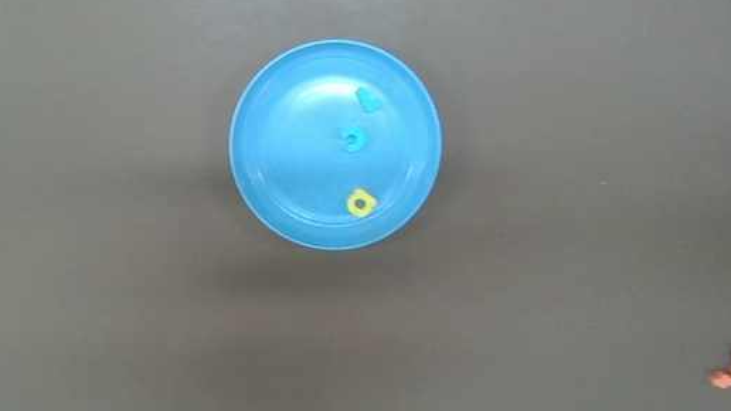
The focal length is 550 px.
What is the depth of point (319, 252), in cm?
56.8
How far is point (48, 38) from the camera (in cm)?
51.8
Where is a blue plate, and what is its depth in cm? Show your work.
Pixel: (292, 170)
Endpoints: (228, 145), (441, 145)
Span in the image = 441 - 228 = 213 px
Real span: about 19.9 cm
Distance = focal length * real span / span in the image = 550 * 19.9 / 213 = 51.4 cm
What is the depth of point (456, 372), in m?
0.601
